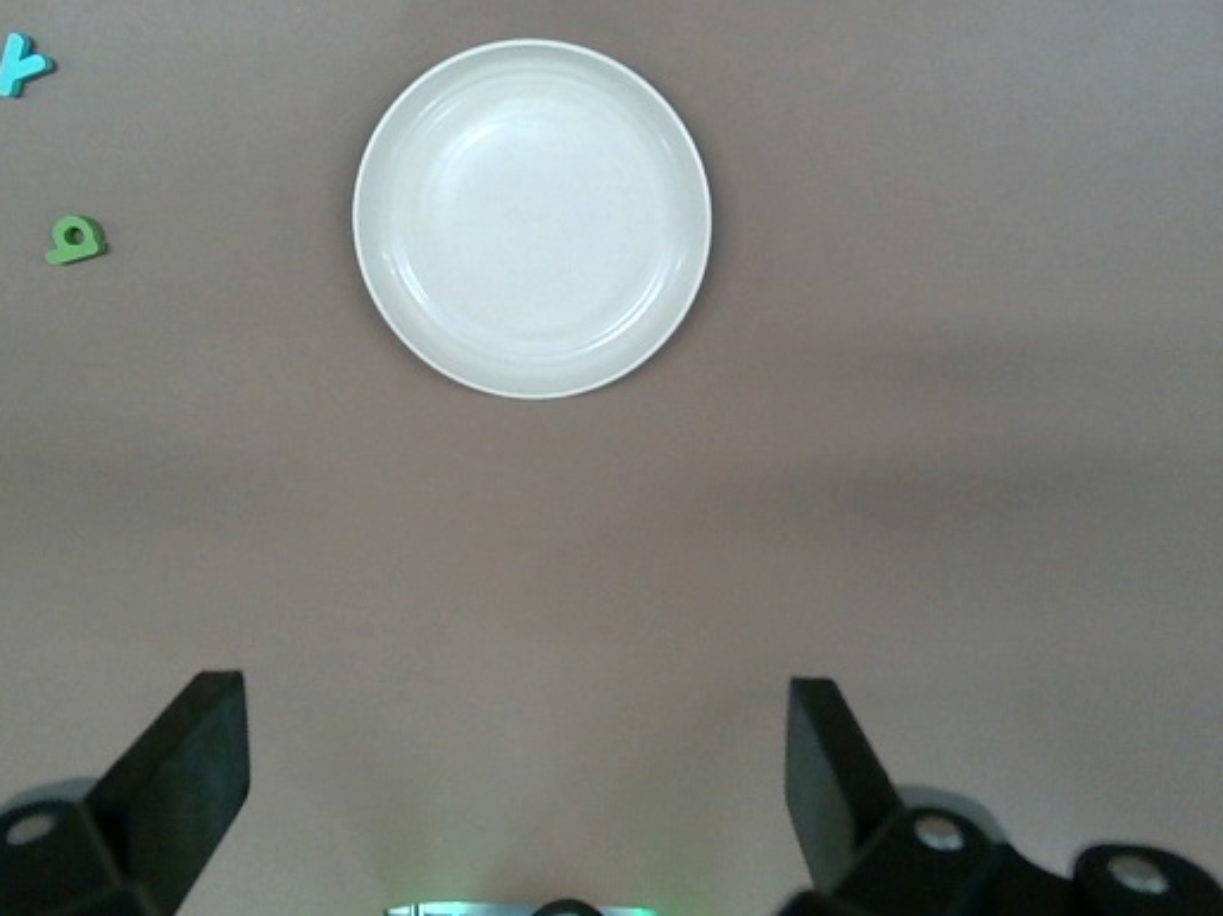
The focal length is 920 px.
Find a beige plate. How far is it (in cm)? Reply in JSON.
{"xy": [531, 220], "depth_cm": 52.9}
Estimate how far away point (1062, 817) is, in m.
0.63
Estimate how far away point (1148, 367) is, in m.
0.56
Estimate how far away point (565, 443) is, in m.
0.57
